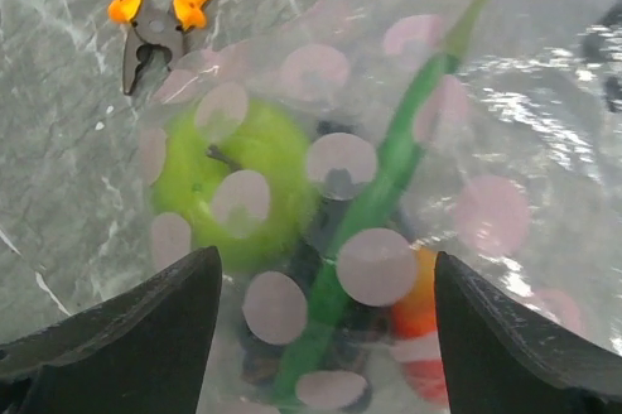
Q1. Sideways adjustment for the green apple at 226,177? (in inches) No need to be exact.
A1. 2 inches to the left

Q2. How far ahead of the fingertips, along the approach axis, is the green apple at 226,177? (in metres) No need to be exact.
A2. 0.07 metres

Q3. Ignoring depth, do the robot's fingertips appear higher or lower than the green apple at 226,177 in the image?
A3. lower

